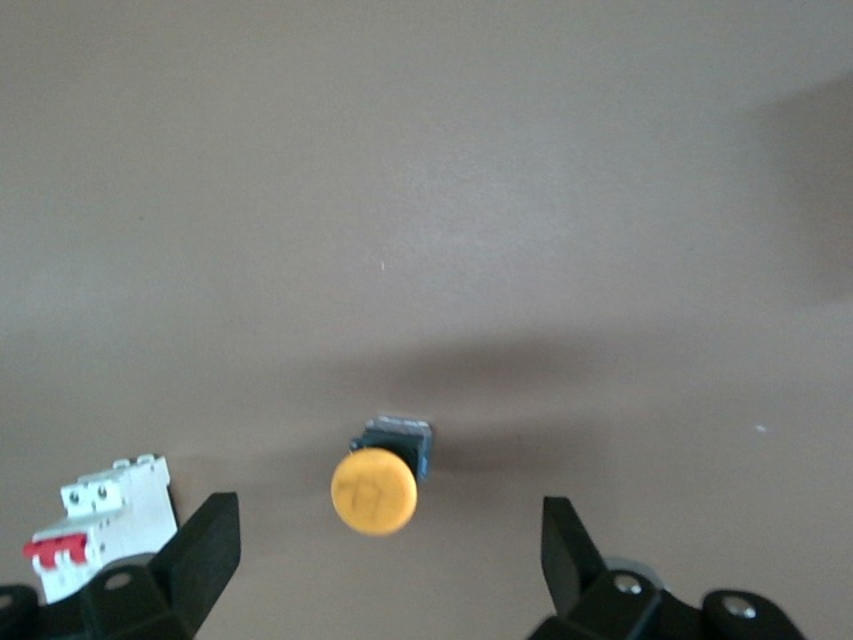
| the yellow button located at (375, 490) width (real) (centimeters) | 3.9 |
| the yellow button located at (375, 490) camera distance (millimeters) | 231 |
